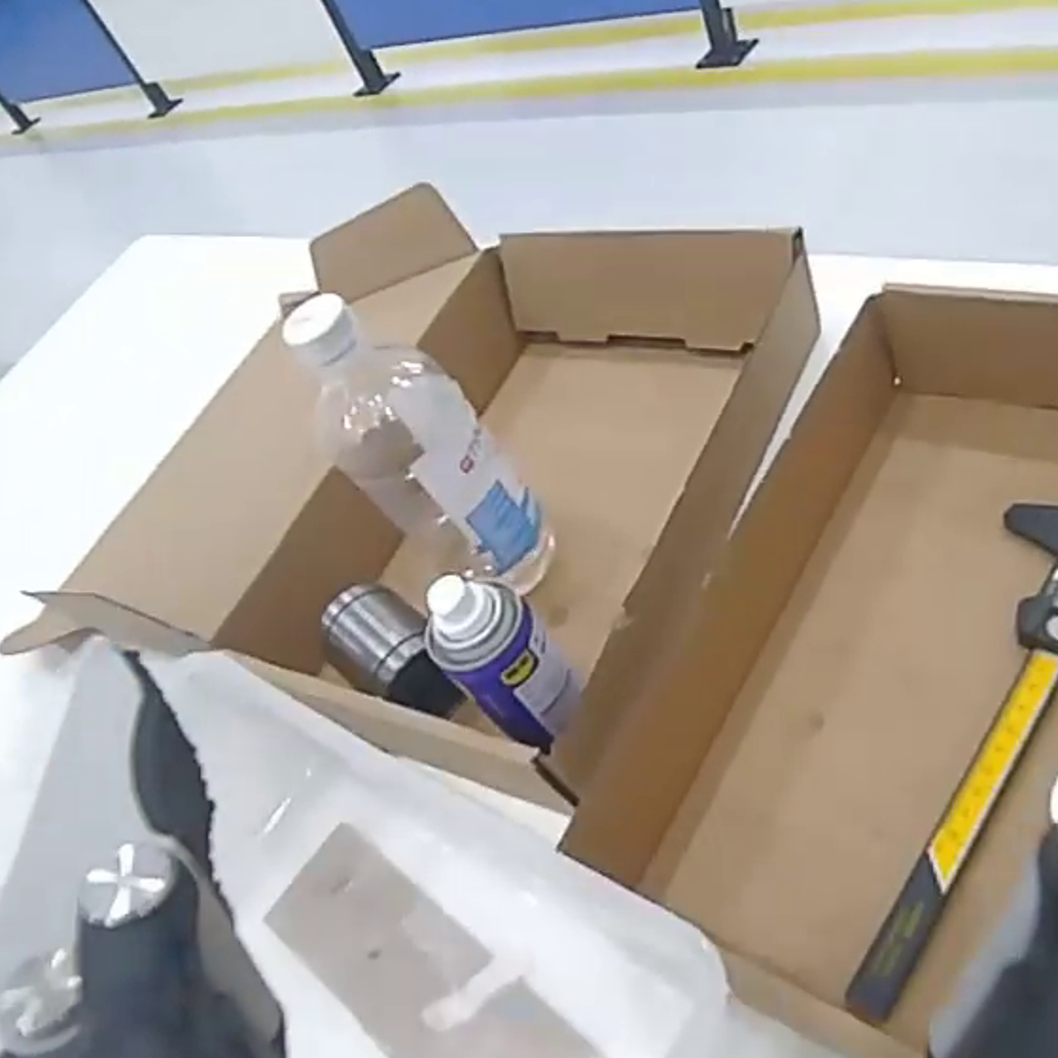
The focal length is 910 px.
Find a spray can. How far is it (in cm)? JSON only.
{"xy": [494, 644], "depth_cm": 35.6}
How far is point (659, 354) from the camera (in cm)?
56.1
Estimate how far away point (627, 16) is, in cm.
250.9
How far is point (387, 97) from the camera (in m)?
3.12
